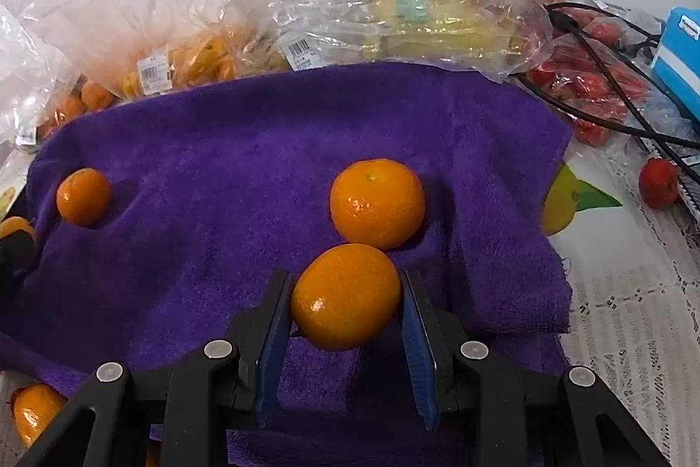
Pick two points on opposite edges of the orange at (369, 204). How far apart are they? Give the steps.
Actual size ≈ 4.1 cm
Endpoints: (329, 204), (426, 204)
Size in pixels = 426 − 329 = 97 px
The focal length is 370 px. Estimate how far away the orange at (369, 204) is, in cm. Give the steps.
Distance from the camera = focal length × actual size / size in pixels = 370 × 4.1 / 97 = 15.6 cm
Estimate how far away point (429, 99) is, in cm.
20.1
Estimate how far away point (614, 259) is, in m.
0.133
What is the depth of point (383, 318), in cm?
10.4
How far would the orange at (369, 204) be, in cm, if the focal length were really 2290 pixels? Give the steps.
Distance from the camera = focal length × actual size / size in pixels = 2290 × 4.1 / 97 = 96.8 cm
